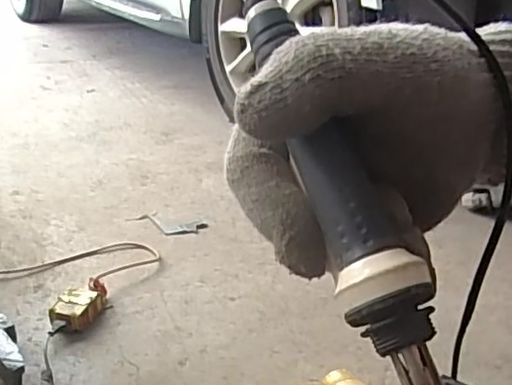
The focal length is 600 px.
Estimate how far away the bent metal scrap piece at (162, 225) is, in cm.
141.2
